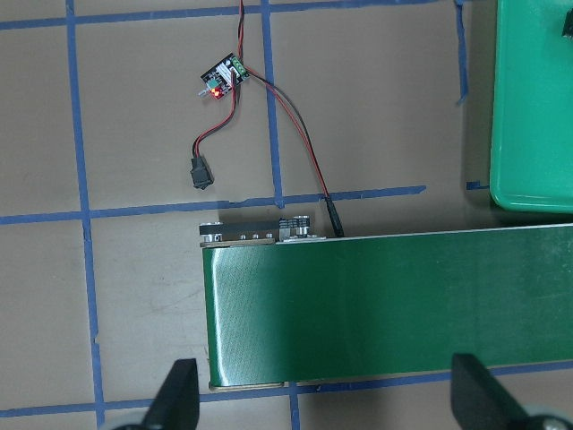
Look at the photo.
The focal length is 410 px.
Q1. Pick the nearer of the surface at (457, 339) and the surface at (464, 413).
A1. Closer: the surface at (464, 413)

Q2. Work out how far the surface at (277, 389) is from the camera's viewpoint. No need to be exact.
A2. 52 cm, roughly.

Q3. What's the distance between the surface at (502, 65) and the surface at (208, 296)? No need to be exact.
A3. approx 44 cm

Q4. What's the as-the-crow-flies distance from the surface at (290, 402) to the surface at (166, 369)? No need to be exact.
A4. That's roughly 16 cm.

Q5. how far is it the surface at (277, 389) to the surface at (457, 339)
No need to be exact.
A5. Straight line: 23 cm.

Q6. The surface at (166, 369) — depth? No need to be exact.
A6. 52 cm, roughly.

